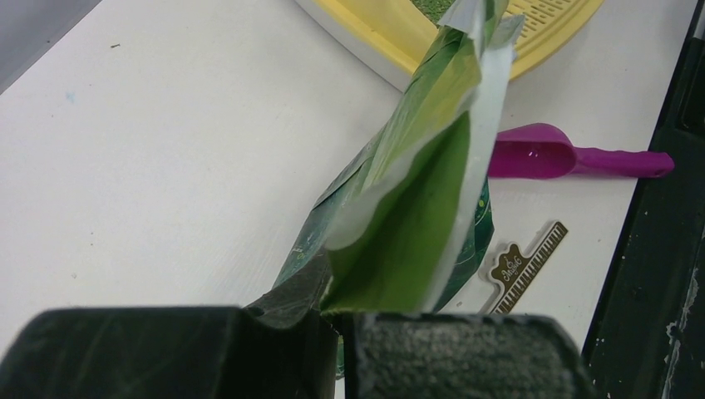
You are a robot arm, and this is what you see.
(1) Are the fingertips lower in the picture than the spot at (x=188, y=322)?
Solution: No.
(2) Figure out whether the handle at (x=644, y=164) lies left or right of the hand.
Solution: The handle at (x=644, y=164)? right.
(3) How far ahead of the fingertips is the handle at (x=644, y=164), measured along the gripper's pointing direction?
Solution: 0.180 m more.
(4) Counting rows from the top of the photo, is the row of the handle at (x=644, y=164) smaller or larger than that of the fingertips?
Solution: The row number is smaller for the handle at (x=644, y=164).
